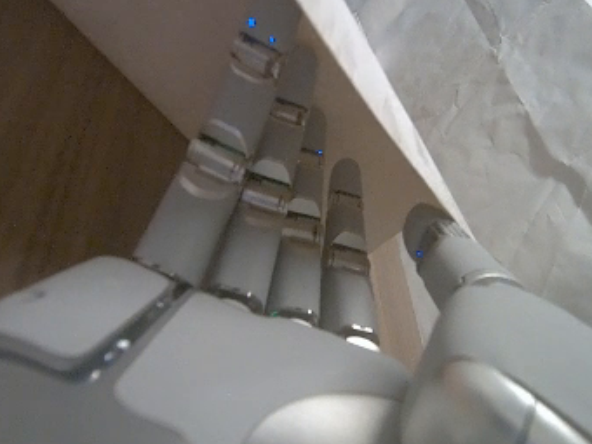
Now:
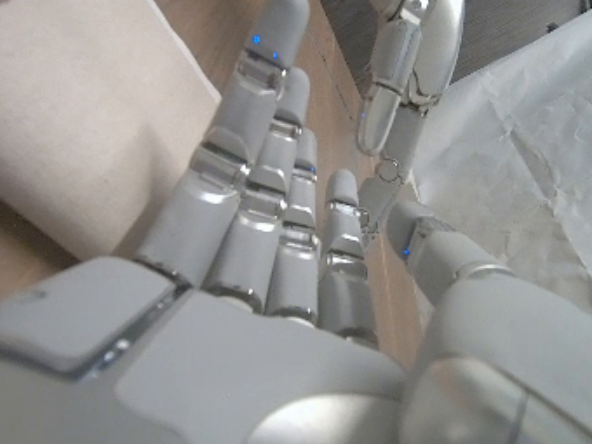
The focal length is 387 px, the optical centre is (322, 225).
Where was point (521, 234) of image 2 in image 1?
[469, 84]
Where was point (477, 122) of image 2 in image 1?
out of view
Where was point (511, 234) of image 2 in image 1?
[460, 86]
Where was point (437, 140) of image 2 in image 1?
[390, 4]
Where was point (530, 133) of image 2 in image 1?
out of view
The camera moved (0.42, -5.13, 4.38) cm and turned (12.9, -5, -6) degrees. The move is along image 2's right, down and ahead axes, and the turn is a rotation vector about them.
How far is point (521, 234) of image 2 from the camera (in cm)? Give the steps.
In image 1: (469, 84)
Lens distortion: small, but non-square pixels can throw off triangulation
Estimated depth ≈ 59.0 cm
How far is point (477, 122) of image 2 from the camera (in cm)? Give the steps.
In image 1: out of view, so can't triangulate
Estimated depth ≈ 84.8 cm
